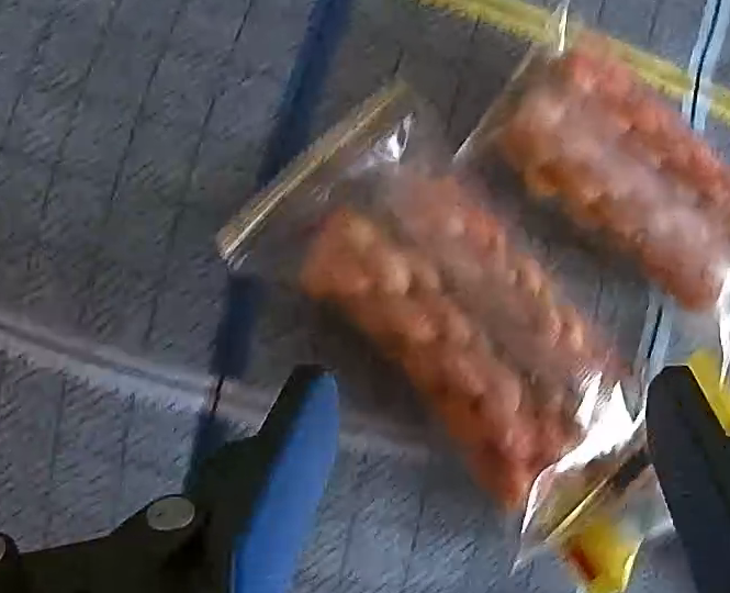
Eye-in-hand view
Is the gap between the camera and the point at (x=458, y=487) smaller than 7.9 cm? (yes/no) -> No.
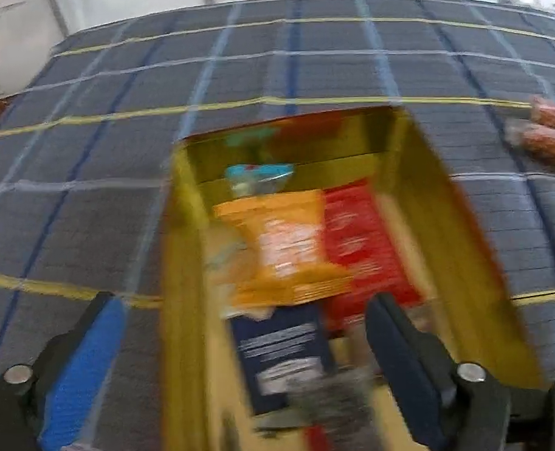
Is the gap between the camera and the point at (x=241, y=22) smaller than 40 cm? (yes/no) -> No.
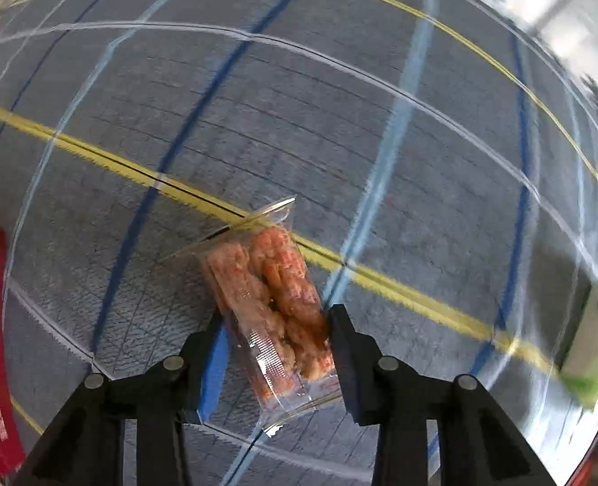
Is the gap between the camera and the point at (x=362, y=10) smaller than 33 cm? (yes/no) -> Yes.
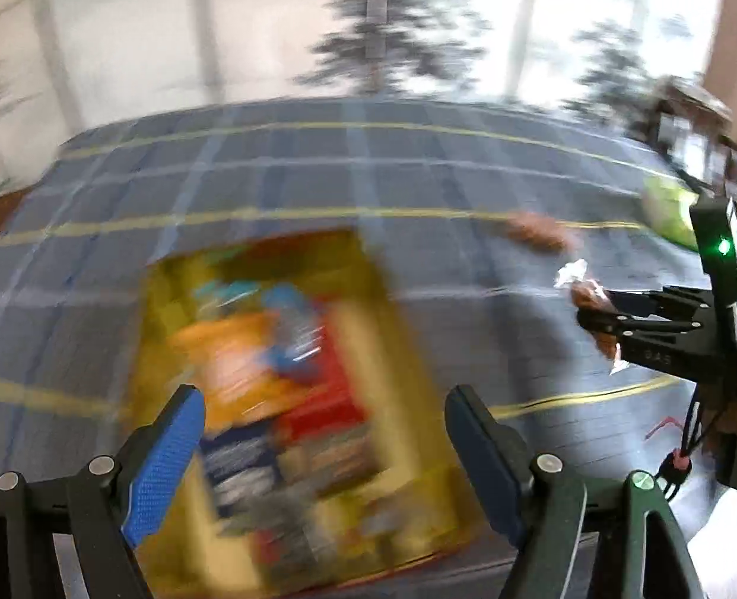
Is the gap between the camera and the point at (x=187, y=231) smaller than 74 cm? (yes/no) -> Yes.
